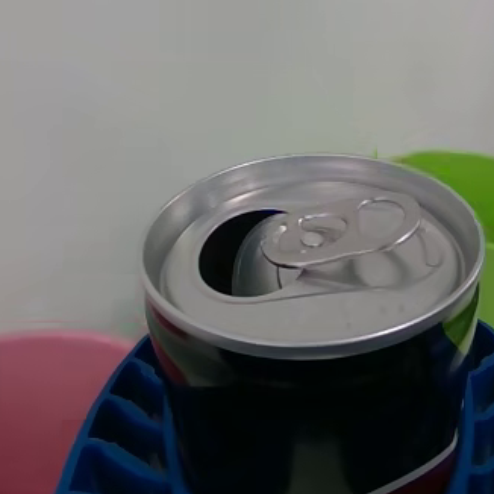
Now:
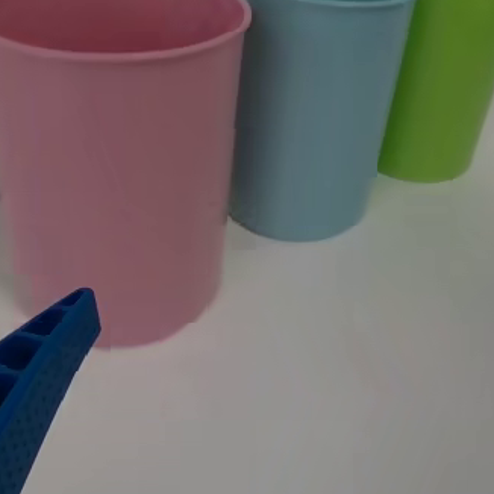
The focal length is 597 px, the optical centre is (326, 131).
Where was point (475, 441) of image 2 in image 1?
out of view
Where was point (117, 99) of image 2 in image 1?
out of view
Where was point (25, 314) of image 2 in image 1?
out of view
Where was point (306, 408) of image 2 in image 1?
out of view
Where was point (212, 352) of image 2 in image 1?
out of view
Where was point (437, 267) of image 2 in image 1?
out of view
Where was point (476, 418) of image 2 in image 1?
out of view
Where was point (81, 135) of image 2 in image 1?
out of view
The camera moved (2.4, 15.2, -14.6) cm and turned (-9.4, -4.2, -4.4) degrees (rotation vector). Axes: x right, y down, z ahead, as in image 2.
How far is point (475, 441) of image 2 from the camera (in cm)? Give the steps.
Same point in image 1: out of view, so can't triangulate
Depth by eye: about 37.6 cm
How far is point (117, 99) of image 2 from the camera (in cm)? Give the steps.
Same point in image 1: out of view, so can't triangulate
Depth by eye: about 30.5 cm
